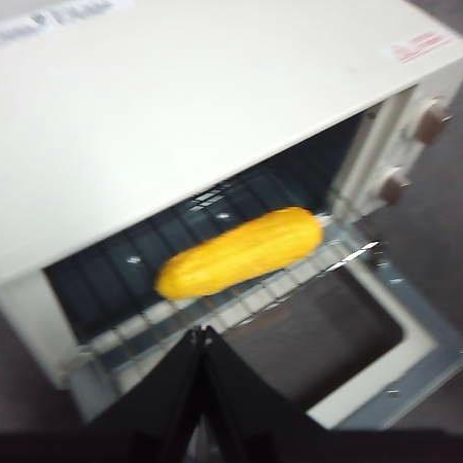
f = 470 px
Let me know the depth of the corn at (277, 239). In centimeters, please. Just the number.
35.0
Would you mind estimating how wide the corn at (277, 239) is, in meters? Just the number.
0.039
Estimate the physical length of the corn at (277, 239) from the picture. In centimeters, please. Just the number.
13.6
